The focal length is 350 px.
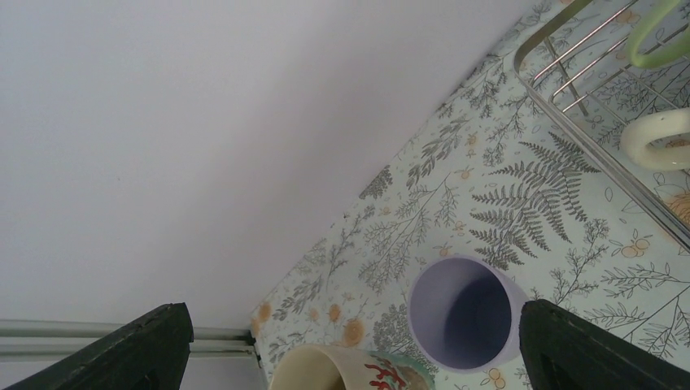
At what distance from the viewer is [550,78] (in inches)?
14.13

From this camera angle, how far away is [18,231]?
0.311m

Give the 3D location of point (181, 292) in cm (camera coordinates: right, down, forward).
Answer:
(-21.4, 12.7, 45.4)

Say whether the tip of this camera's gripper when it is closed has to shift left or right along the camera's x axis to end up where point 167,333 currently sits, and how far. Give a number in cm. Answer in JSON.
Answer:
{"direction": "left", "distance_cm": 4.5}

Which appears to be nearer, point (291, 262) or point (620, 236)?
point (620, 236)

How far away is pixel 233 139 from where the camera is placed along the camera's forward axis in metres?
0.346

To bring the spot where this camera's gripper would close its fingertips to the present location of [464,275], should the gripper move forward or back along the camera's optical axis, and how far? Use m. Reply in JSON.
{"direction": "forward", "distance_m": 0.182}

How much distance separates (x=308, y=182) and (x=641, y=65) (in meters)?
0.330

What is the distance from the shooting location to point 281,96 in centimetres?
33.9

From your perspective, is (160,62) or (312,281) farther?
(312,281)

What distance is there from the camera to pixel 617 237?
0.923 ft

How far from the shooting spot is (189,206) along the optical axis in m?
0.375

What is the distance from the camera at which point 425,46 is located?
1.229 ft

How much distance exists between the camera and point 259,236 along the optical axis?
44.9cm

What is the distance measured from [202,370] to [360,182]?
1.134 ft

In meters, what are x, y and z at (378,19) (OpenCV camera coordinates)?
(0.031, -0.165, 0.332)

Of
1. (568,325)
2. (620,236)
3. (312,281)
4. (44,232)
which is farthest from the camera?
(312,281)

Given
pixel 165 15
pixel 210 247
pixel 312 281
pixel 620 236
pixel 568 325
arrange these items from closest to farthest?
pixel 568 325, pixel 165 15, pixel 620 236, pixel 210 247, pixel 312 281

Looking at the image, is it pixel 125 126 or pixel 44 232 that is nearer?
pixel 125 126

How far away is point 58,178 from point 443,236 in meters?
0.365

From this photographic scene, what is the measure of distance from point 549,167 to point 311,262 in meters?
0.321

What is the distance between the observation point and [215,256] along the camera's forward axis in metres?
0.439

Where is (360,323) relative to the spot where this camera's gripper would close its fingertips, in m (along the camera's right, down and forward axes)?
(0.015, 0.119, 0.320)

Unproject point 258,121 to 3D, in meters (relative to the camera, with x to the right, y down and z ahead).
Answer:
(-0.086, -0.071, 0.345)

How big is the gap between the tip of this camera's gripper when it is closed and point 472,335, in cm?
25.5

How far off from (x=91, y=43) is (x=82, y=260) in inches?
8.93

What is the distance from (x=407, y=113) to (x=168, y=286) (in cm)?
36.4
